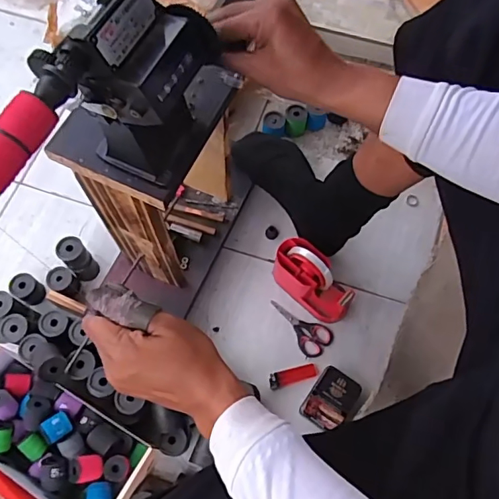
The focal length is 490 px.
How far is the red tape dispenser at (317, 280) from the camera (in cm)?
82.4
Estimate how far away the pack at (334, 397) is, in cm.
78.2
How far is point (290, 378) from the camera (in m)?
0.80
